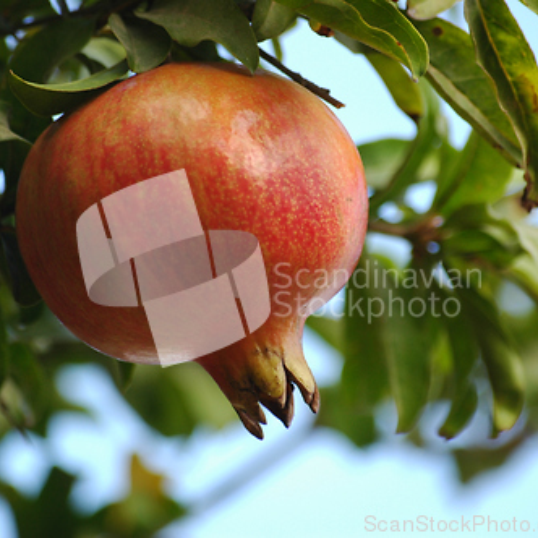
Give an estimate of the distance between the thin twig seen at (302, 80) and the pomegranate seen at (230, 187). Use inches. -> 2.2 in.
The pomegranate seen at (230, 187) less wide than 2 in? Yes or no? -> No.
